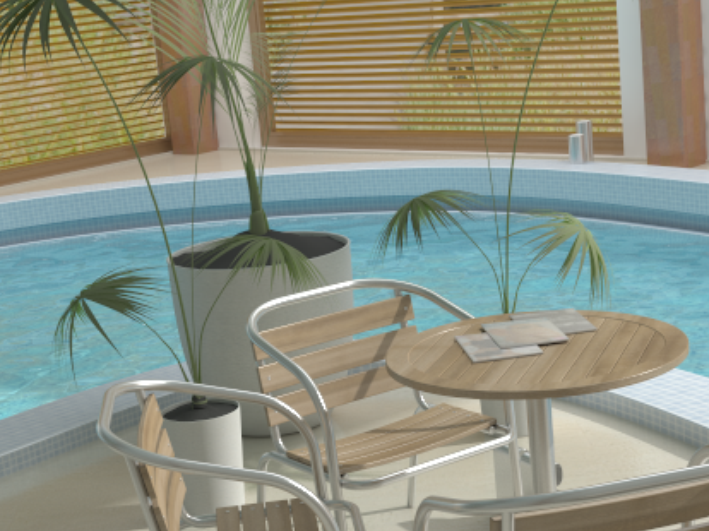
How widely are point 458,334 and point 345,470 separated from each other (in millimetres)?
482

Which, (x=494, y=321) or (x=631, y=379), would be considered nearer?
(x=631, y=379)

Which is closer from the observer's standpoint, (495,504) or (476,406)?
(495,504)

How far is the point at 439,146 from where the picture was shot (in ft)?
40.8

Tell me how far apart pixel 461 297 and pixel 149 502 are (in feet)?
17.7

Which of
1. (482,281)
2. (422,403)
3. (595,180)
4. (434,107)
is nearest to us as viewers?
(422,403)

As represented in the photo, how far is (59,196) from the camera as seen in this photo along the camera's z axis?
11.4 m

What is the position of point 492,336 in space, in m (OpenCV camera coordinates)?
(0.33, 0.17, 3.63)

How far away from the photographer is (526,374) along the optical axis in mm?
3322

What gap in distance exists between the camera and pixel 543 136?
38.6ft

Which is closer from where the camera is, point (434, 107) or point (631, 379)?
point (631, 379)

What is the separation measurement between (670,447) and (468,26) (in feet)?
4.98

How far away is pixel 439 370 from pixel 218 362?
1967 millimetres

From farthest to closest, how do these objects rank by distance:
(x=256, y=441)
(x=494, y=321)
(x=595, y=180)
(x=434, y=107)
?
(x=434, y=107)
(x=595, y=180)
(x=256, y=441)
(x=494, y=321)

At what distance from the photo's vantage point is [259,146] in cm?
1384

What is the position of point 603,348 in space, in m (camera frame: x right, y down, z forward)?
(0.57, 0.19, 3.47)

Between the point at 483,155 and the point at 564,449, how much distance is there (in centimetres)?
704

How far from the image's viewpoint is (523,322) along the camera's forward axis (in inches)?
147

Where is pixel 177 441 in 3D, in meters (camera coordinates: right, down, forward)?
(-0.54, 0.53, 4.59)

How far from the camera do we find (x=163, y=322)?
8443mm

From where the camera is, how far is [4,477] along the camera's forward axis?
17.2 ft

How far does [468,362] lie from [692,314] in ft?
14.3

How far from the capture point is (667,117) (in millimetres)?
10377
